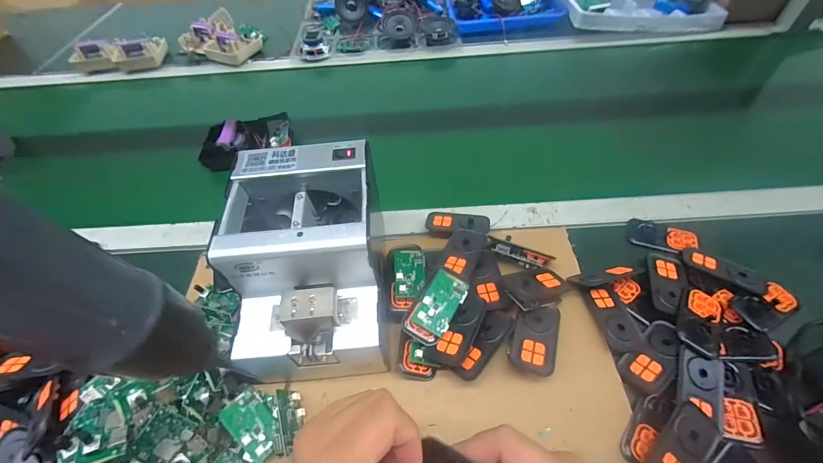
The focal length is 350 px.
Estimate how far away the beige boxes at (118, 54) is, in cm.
76.5
